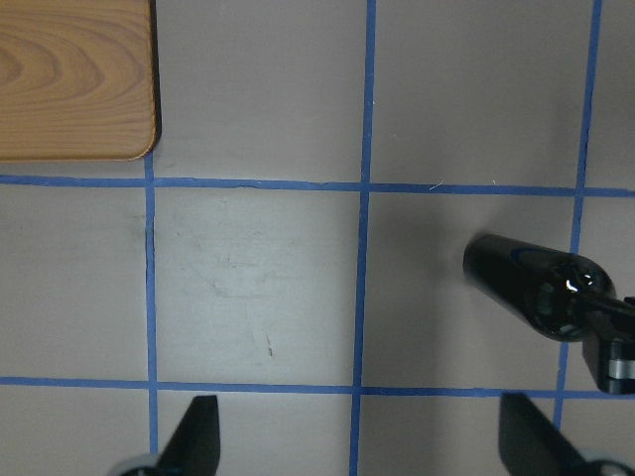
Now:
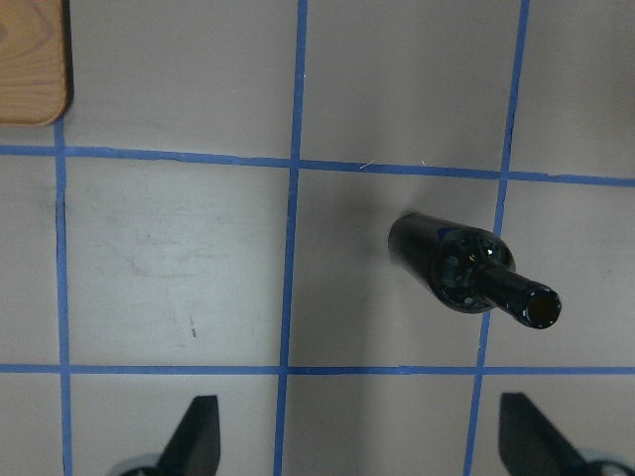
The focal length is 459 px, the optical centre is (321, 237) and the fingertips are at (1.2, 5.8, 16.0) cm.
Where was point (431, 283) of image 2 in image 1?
[523, 309]
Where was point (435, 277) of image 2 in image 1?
[528, 304]
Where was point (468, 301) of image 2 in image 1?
[565, 330]
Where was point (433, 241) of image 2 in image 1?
[512, 264]
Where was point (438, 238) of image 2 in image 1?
[512, 259]
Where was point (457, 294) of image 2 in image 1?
[553, 321]
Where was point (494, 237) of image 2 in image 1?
[590, 262]
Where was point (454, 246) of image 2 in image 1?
[548, 273]
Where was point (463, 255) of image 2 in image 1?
[559, 282]
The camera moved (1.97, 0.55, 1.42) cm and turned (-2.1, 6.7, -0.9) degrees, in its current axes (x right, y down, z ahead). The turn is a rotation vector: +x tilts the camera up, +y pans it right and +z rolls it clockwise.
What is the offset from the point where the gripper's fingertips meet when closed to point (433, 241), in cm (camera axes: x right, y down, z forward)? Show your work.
Match in image 1: (512, 264)
Lens distortion: small
Corrected for the turn = (512, 264) rotated by (2.1, -6.7, 0.9) degrees = (451, 249)
Parallax in x = 451 − 433 = 18 px
Pixels from centre = 451 − 321 = 130 px
Depth = (focal length × move right − pixels from centre × move ahead) / parallax = (459 × 1.97 − 130 × 1.42) / 18 = (904.23 − 184.6) / 18 = 719.63 / 18 = 40.0 cm
Right of the camera = (x − centre x) × depth / focal length = (433 − 321) × 40.0 / 459 = 9.8 cm
Down from the camera = (y − centre y) × depth / focal length = (241 − 237) × 40.0 / 459 = 0.3 cm
From the fingertips = (right, down, depth) − fingertips = (9.8, 0.3, 40.0) − (1.2, 5.8, 16.0) = (8.6, -5.5, 24.0) cm
Between the fingers? no
